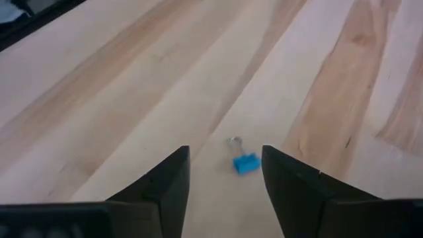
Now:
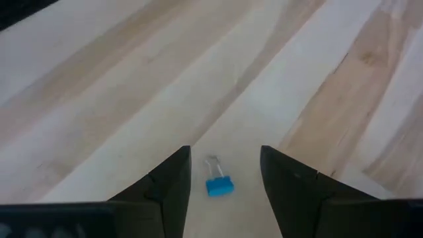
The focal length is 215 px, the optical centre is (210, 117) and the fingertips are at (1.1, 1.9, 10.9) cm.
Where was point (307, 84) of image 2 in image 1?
[308, 67]
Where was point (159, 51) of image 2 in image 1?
[166, 51]
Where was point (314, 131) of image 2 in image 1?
[323, 106]
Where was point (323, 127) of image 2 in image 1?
[331, 102]
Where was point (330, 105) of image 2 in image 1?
[333, 82]
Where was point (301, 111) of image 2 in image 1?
[308, 90]
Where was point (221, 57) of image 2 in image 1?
[224, 52]
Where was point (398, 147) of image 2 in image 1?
[403, 110]
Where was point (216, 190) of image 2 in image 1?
[244, 166]
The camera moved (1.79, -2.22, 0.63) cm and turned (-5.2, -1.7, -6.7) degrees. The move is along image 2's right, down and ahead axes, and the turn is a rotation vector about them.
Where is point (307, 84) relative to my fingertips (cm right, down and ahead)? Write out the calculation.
Match in image 1: (308, 67)
Lens distortion: small
With the camera's turn undone = (308, 67) rotated by (5.2, 1.7, 6.7) degrees = (325, 58)
Parallax in y = 58 - 84 = -26 px
Pixels from centre = 58 - 117 = -59 px
Depth = (focal length × move down - pixels from centre × move ahead) / parallax = (215 × (-2.22) - (-59) × 0.63) / (-26) = (-477.3 - (-37.17)) / (-26) = -440.13 / (-26) = 16.9 cm
Right of the camera = (x - centre x) × depth / focal length = (307 - 210) × 16.9 / 215 = 7.6 cm
Down from the camera = (y - centre y) × depth / focal length = (84 - 117) × 16.9 / 215 = -2.6 cm
Offset = (right, down, depth) - fingertips = (7.6, -2.6, 16.9) - (1.1, 1.9, 10.9) = (6.5, -4.5, 6.0) cm
If I closed now, would that point be between the fingertips? no
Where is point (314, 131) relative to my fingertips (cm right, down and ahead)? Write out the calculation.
Match in image 1: (323, 106)
Lens distortion: small
With the camera's turn undone = (323, 106) rotated by (5.2, 1.7, 6.7) degrees = (334, 100)
Parallax in y = 100 - 131 = -31 px
Pixels from centre = 100 - 117 = -17 px
Depth = (focal length × move down - pixels from centre × move ahead) / parallax = (215 × (-2.22) - (-17) × 0.63) / (-31) = (-477.3 - (-10.71)) / (-31) = -466.59 / (-31) = 15.1 cm
Right of the camera = (x - centre x) × depth / focal length = (314 - 210) × 15.1 / 215 = 7.3 cm
Down from the camera = (y - centre y) × depth / focal length = (131 - 117) × 15.1 / 215 = 1.0 cm
Offset = (right, down, depth) - fingertips = (7.3, 1.0, 15.1) - (1.1, 1.9, 10.9) = (6.2, -0.9, 4.2) cm
If I closed now, would that point be between the fingertips? no
